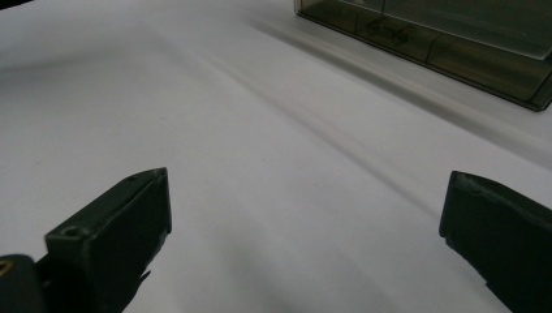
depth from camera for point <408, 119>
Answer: Around 18.9 cm
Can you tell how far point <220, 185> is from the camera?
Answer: Around 17.1 cm
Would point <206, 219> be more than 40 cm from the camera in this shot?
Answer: No
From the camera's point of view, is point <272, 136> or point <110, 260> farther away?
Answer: Point <272, 136>
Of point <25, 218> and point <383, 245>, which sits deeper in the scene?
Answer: Point <25, 218>
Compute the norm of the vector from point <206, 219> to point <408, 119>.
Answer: Around 14.4 cm
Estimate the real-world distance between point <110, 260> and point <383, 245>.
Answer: Around 11.7 cm
